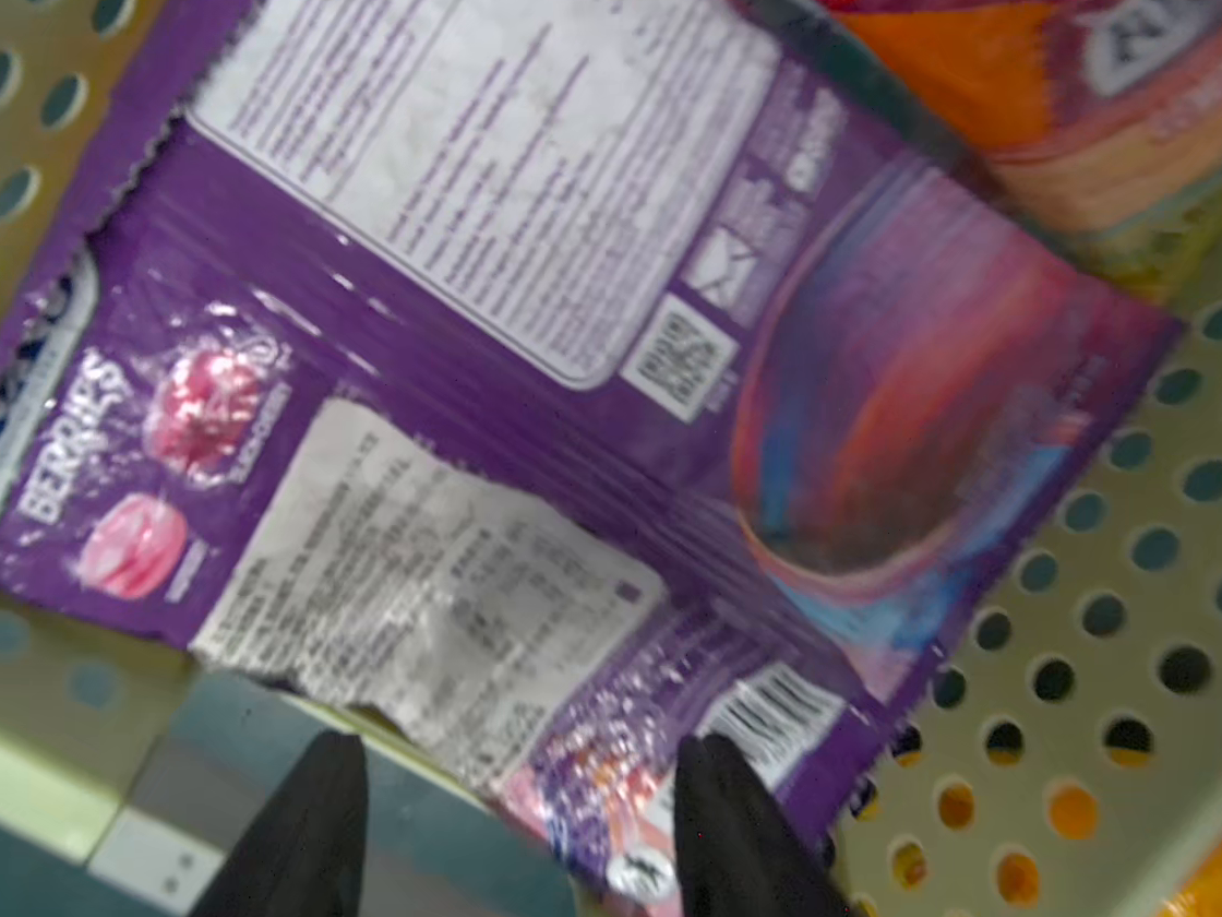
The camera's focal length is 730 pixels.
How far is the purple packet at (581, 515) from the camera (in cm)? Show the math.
True span ≈ 14.2 cm
Opposite edges: (144, 175), (879, 747)
Span in pixels = sqrt((879 - 144)^2 + (747 - 175)^2) = 931 px
Depth = focal length * true span / span in pixels = 730 * 14.2 / 931 = 11.1 cm
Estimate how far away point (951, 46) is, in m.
0.11
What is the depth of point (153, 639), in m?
0.11
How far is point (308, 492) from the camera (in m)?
0.11
